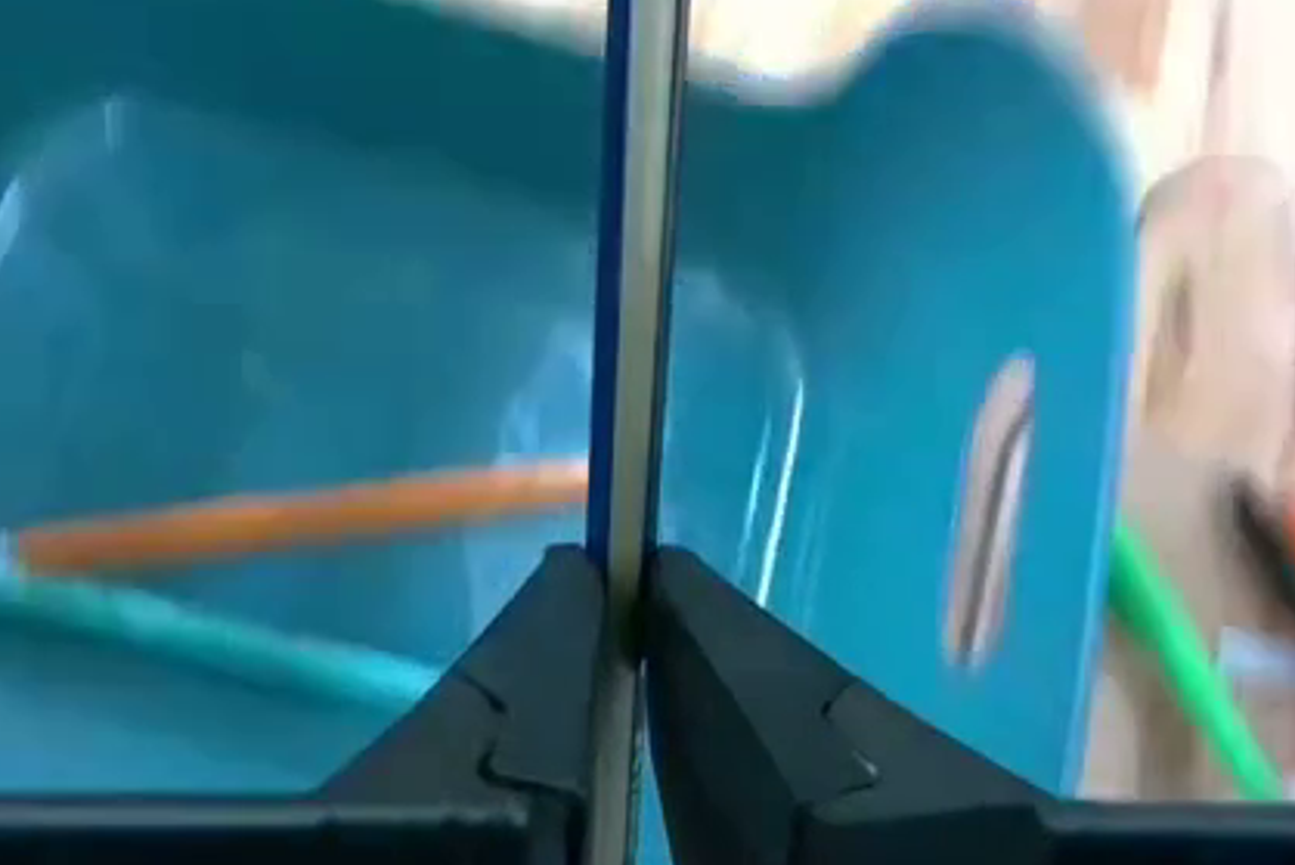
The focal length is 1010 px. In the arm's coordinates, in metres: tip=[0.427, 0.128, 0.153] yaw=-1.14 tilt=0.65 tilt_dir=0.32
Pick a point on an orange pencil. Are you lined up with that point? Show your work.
Orange pencil: at (292, 513)
Spot straight below the gripper: (534, 680)
Error right in the image ≈ -0.066 m
Error up in the image ≈ 0.045 m
Image right, in the arm's axes = (cos(yaw), sin(yaw)) = (cos(-1.14), sin(-1.14)) = (0.418, -0.909)
Image up, in the arm's axes = (-sin(yaw), cos(yaw)) = (0.909, 0.418)
Move = error right × image right + error up × image up = -0.066 × (0.418, -0.909) + 0.045 × (0.909, 0.418) = (0.013, 0.079) m
Target = tip + move = (0.427, 0.128) + (0.013, 0.079) = (0.440, 0.207) m
Length of the move = √(0.013² + 0.079²) = 0.080 m
Lined up (within 0.02 m)? 0.080 ≥ 0.02, so no
